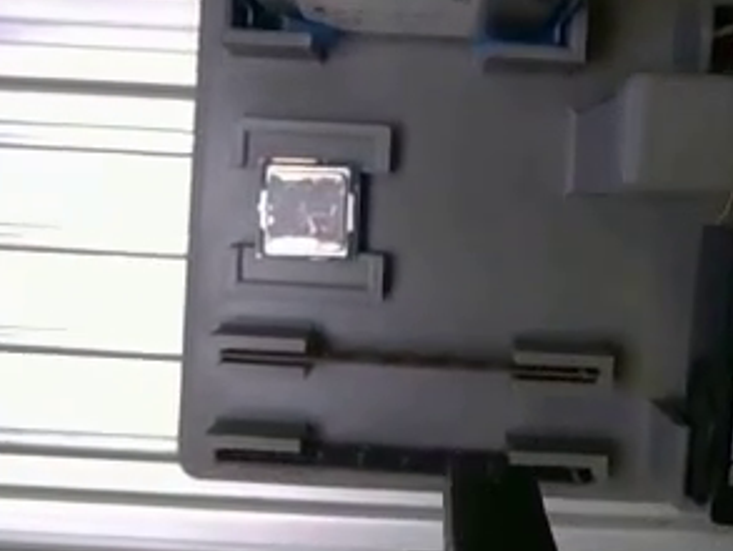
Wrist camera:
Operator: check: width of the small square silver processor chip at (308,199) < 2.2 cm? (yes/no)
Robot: No.
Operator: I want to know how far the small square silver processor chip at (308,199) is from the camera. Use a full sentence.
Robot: Seen from the camera, the small square silver processor chip at (308,199) lies at a depth of 0.357 m.
